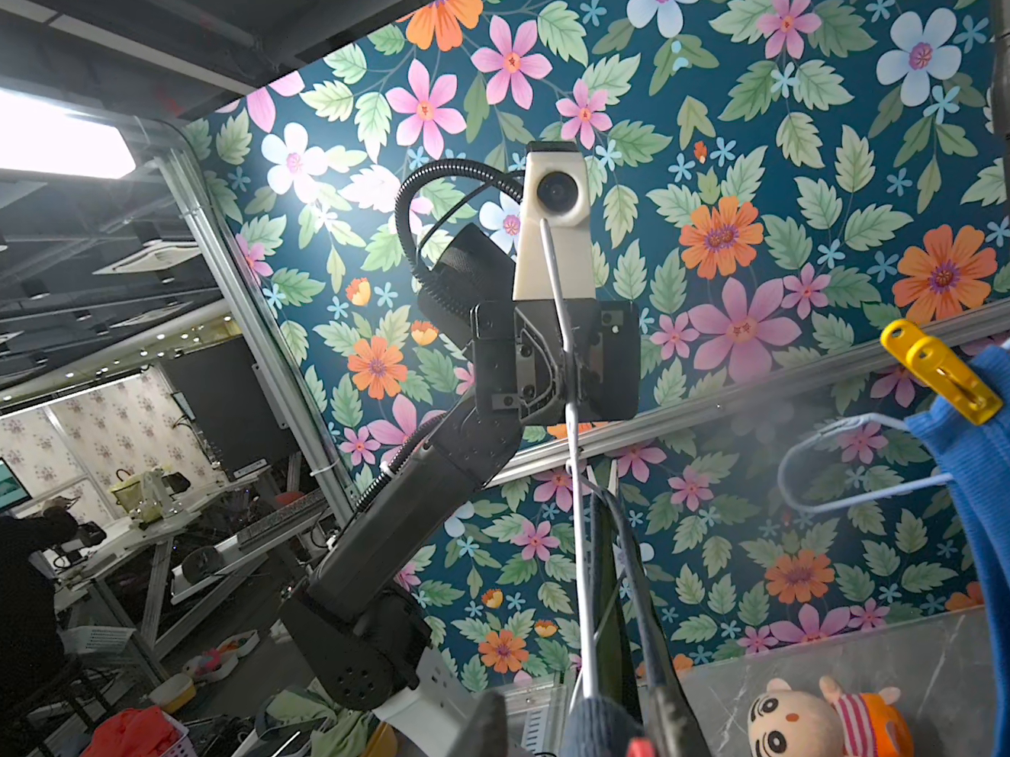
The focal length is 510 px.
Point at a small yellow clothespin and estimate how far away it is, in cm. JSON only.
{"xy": [919, 352], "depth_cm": 19.0}
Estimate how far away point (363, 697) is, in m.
0.468
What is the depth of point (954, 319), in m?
0.645
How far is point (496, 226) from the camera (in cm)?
68.4
